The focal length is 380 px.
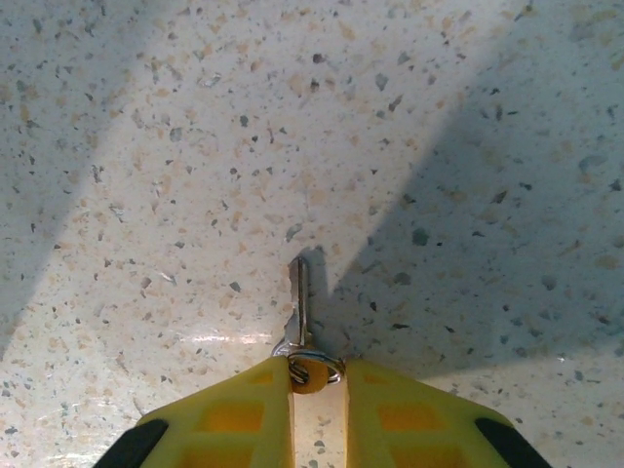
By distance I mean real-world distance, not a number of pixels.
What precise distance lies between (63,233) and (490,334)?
0.370ft

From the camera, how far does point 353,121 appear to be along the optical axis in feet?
0.266

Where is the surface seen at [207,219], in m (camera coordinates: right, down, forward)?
(-0.026, -0.004, 0.094)

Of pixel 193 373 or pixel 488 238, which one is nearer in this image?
pixel 488 238

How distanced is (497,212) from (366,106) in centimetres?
3.5

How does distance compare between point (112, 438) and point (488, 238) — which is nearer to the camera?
point (488, 238)

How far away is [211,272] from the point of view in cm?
9.7

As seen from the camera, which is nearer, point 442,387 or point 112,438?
point 442,387

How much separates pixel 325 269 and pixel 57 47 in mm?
86

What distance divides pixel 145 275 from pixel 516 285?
9.0 centimetres

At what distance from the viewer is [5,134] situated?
0.335 feet

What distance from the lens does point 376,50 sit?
7.7 cm

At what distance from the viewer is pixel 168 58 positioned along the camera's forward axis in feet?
0.286

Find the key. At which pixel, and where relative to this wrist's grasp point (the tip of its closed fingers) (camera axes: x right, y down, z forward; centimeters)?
(299, 303), offset (-0.5, -1.9, -0.1)

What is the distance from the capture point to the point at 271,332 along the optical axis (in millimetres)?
97

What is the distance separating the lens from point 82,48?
9.2 cm

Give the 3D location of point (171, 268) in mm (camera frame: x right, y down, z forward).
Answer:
(-37, 8, 99)

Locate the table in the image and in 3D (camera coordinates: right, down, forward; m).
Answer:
[147,146], at (-0.041, -0.022, 0.093)

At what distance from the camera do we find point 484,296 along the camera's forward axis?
8.3 centimetres
